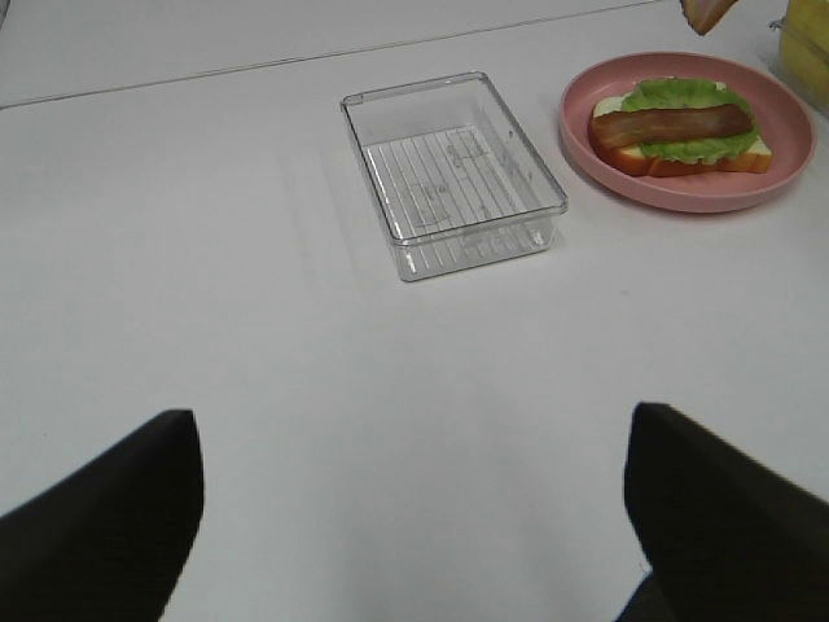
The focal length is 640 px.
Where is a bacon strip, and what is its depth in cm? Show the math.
Position in the image: (617, 130)
Edge pixels: (593, 132), (747, 116)
Apparent size = sqrt((747 - 593)^2 + (132 - 116)^2) = 155 px
Physical size: about 12.8 cm
Distance from the camera = focal length * physical size / apparent size = 640 * 12.8 / 155 = 52.9 cm
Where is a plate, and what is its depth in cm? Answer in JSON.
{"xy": [786, 130], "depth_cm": 55.9}
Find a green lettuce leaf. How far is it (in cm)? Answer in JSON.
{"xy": [666, 91], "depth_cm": 57.6}
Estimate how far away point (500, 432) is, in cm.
39.4
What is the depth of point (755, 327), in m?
0.442
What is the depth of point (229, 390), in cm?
41.9
